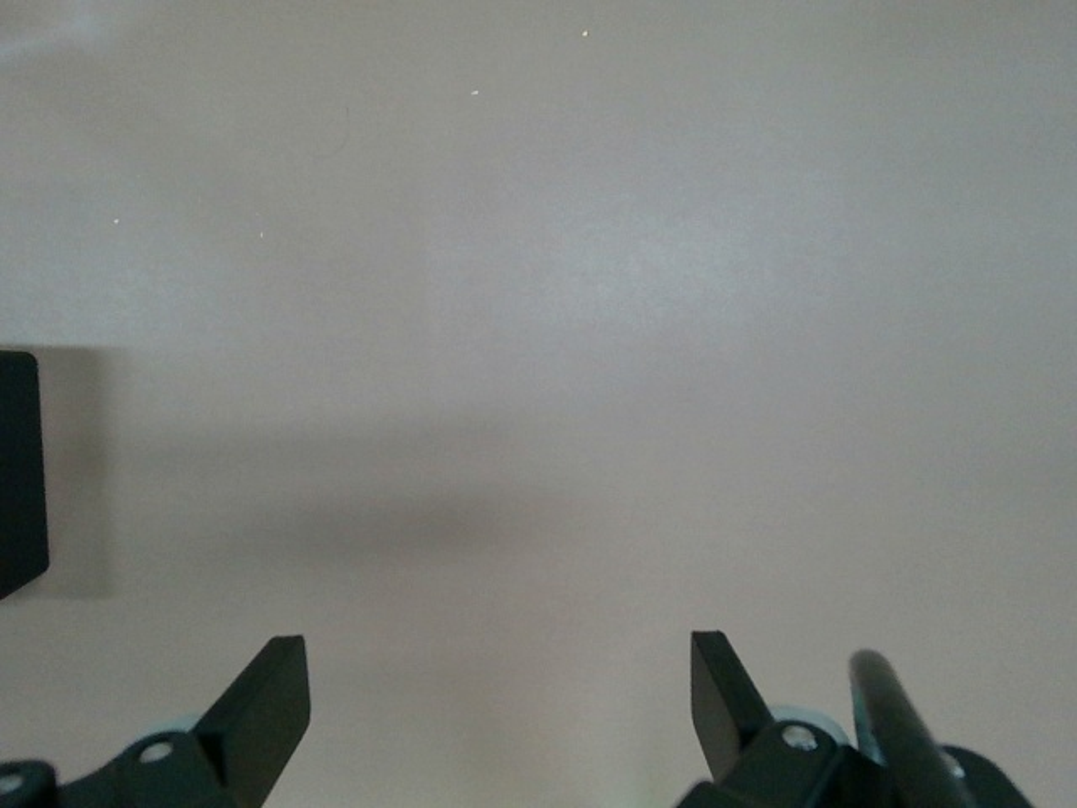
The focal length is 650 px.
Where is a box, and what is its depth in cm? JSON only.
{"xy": [19, 473], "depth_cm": 61.1}
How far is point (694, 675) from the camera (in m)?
0.169
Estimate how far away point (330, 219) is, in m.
0.612
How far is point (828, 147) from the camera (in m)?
0.600
